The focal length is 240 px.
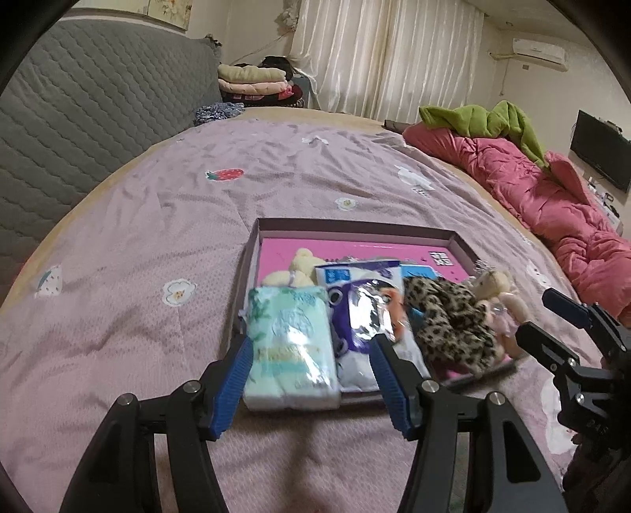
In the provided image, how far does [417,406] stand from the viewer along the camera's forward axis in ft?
0.221

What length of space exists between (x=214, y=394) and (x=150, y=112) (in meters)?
0.957

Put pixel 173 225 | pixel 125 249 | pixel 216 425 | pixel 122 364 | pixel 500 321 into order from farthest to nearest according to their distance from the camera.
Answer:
1. pixel 173 225
2. pixel 125 249
3. pixel 500 321
4. pixel 122 364
5. pixel 216 425

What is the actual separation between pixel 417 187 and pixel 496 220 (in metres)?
0.224

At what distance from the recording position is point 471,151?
73.7cm

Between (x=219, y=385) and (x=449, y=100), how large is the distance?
3.403 meters

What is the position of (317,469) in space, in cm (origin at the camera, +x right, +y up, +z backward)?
(0.3, -13.2, -12.8)

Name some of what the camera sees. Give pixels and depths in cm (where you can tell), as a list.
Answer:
- mint tissue pack [292, 343]: 13.0 cm
- green garment [493, 120]: 66.7 cm
- shallow open box [355, 231]: 31.9 cm
- pink quilt [552, 197]
- white-and-purple wipes packet [359, 316]: 17.0 cm
- lilac bedspread [166, 245]: 25.8 cm

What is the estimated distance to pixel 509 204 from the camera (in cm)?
60.7

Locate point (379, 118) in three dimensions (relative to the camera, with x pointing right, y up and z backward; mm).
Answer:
(743, 1773, -2249)

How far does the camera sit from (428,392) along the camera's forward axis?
0.069 metres

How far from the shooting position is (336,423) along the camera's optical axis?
146 millimetres

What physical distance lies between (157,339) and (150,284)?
0.064m

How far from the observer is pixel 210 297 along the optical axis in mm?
222

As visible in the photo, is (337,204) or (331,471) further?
(337,204)

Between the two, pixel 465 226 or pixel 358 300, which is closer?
pixel 358 300

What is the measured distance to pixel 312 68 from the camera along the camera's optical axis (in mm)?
1856

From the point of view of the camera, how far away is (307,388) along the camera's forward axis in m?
0.119
